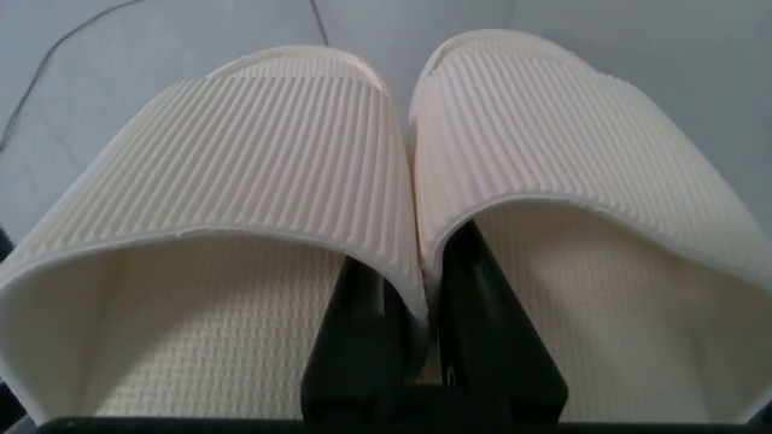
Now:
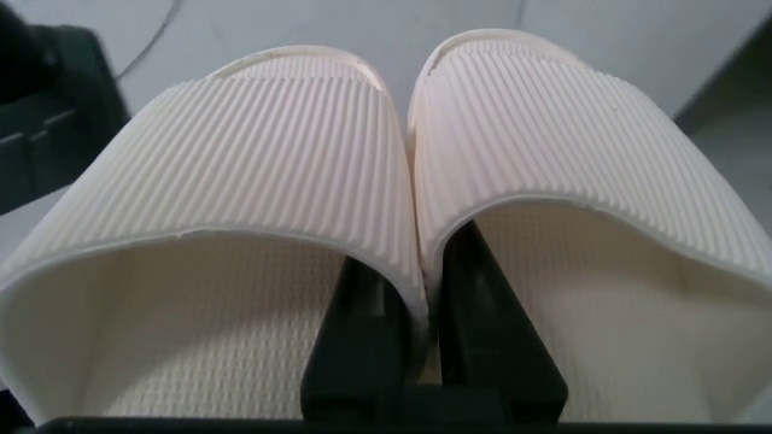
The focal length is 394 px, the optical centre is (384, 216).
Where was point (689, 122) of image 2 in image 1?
hidden
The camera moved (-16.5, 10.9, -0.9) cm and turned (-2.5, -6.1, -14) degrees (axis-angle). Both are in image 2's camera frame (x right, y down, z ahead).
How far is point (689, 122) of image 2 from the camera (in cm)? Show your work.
Match in image 1: hidden, so can't triangulate
Estimated depth ≈ 54.8 cm
